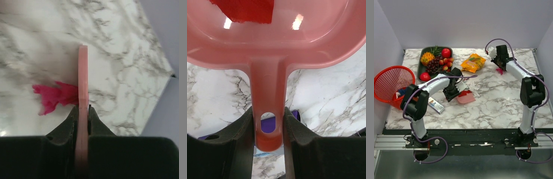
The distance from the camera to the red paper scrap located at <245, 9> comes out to 10.4 cm.
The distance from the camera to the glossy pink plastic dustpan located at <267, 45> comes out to 11.8 cm.
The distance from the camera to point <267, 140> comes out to 12.5 cm.
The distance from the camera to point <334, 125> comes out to 24.1 cm.
